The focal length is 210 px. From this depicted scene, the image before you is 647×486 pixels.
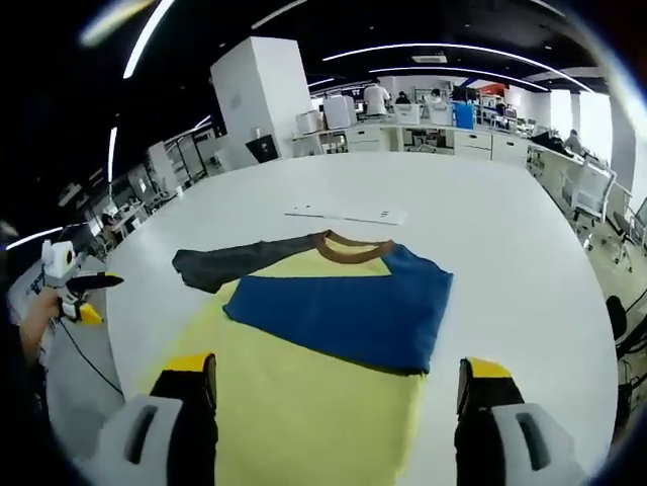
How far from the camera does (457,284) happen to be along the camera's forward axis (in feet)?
0.84

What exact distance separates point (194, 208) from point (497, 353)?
1.16 m

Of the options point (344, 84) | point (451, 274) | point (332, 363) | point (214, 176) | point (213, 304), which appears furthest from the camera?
point (344, 84)

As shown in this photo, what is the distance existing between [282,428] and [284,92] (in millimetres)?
3229

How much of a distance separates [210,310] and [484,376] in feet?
1.19

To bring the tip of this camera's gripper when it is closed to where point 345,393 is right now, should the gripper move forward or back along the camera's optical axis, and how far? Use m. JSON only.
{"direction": "forward", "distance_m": 0.053}

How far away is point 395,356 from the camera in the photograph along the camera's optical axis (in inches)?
7.55

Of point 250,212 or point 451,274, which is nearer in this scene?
point 451,274

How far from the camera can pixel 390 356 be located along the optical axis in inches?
7.65

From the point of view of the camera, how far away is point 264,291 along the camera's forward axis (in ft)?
1.03

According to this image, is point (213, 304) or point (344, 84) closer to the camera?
point (213, 304)

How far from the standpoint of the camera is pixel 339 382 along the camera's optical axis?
0.627ft

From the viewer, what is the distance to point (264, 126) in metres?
2.28

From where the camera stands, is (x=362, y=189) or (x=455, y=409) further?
(x=362, y=189)

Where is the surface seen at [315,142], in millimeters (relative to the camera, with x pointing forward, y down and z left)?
(2833, -1742, 266)

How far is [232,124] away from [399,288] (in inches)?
130.83

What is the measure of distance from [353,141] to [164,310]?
2.29 m

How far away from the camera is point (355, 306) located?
0.26 m

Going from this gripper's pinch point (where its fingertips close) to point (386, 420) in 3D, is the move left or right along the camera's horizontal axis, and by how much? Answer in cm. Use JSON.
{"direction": "right", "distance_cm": 3.7}

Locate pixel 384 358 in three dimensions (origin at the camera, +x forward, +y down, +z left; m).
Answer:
(0.195, 0.101, -0.052)

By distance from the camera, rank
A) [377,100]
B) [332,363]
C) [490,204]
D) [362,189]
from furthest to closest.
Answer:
[377,100] → [362,189] → [490,204] → [332,363]

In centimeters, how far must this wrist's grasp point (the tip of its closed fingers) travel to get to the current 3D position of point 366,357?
9.2

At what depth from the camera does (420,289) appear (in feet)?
0.83

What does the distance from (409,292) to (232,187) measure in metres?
0.99

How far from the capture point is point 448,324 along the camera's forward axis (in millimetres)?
215

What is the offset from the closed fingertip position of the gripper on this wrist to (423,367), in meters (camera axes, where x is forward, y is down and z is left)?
(0.046, 0.049, -0.075)

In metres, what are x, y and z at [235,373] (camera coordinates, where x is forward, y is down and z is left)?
(0.214, 0.140, 0.121)
